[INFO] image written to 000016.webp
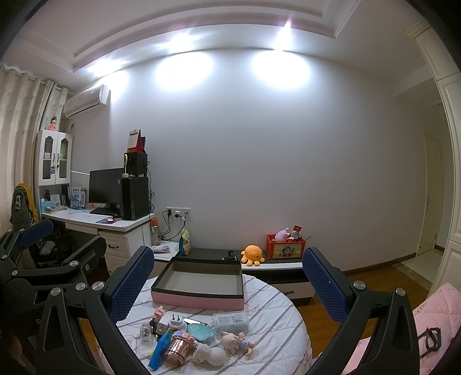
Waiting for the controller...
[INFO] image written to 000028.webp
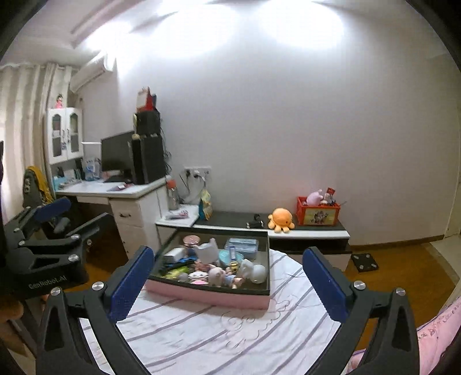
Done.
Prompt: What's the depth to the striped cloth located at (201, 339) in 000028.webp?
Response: 235 millimetres, roughly.

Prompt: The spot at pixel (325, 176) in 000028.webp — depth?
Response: 1277 millimetres.

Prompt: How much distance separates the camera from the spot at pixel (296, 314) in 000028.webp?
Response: I'd say 271 millimetres.

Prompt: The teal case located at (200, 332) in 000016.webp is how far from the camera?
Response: Estimated at 318 millimetres.

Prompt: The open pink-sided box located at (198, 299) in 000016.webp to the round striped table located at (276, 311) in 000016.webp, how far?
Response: Around 225 millimetres.

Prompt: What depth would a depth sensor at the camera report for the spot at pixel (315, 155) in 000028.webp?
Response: 1245 millimetres or so.

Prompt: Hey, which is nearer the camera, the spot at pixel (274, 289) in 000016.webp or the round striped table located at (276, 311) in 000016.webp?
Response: I'd say the round striped table located at (276, 311) in 000016.webp.

